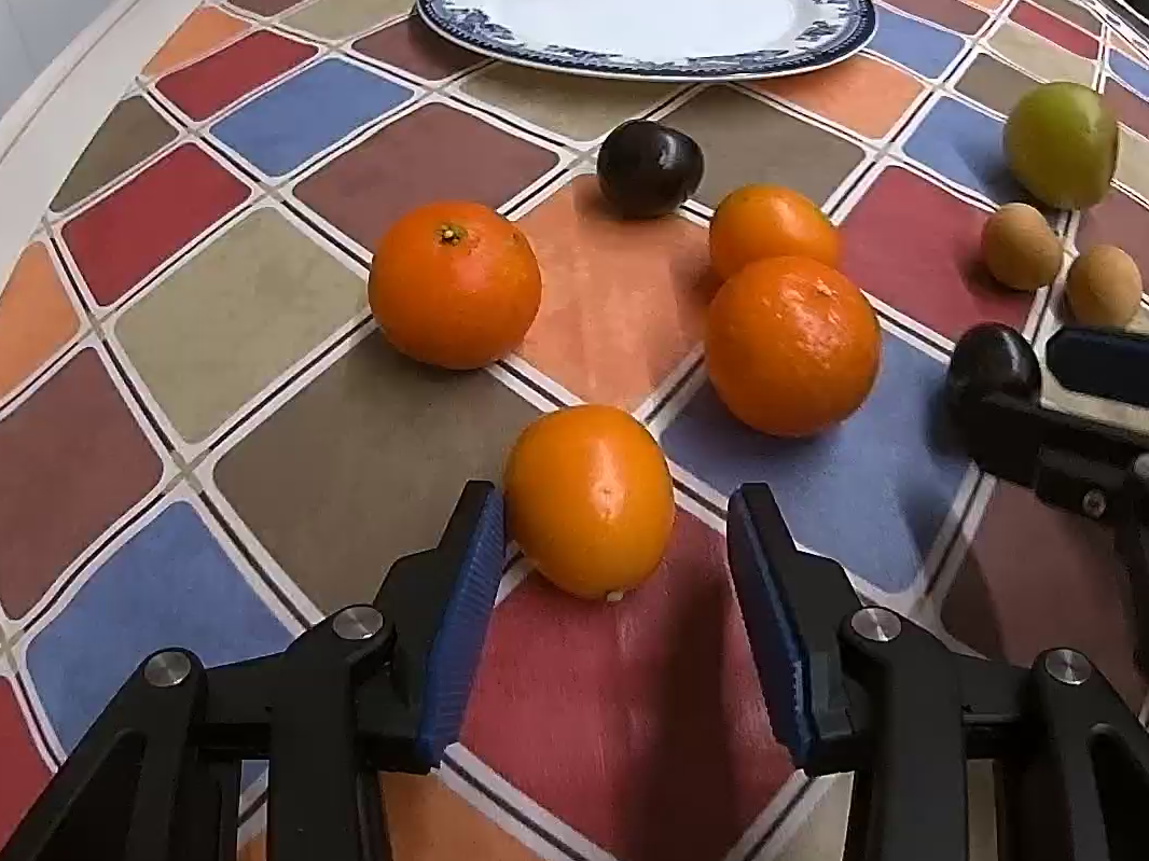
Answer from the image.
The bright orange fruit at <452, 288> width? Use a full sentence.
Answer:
From the image, the width of the bright orange fruit at <452, 288> is estimated at 39 millimetres.
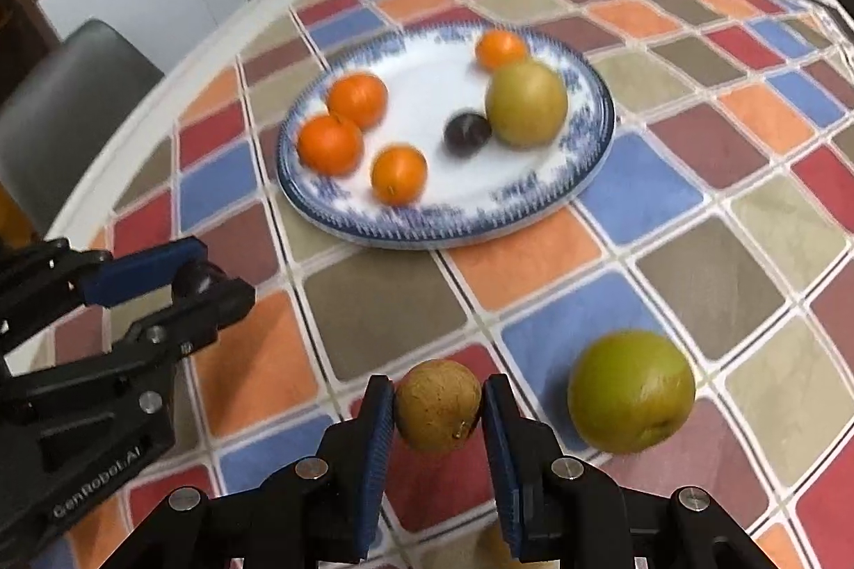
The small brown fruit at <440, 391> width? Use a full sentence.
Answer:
From the image, the width of the small brown fruit at <440, 391> is estimated at 22 millimetres.
